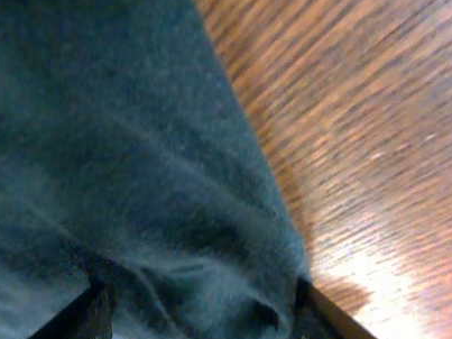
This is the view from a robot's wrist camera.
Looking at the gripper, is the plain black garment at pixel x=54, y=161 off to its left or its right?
Left
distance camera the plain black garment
6.9cm
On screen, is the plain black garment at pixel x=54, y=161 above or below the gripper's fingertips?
Above
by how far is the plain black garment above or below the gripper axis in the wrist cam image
Up: 4.4cm
